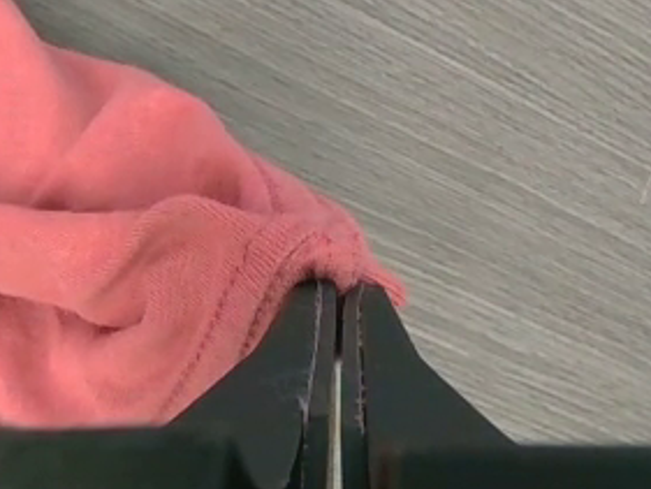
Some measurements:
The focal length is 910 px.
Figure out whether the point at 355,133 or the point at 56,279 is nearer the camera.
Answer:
the point at 56,279
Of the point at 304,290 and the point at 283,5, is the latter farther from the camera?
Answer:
yes
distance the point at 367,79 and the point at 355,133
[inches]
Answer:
about 0.8 in
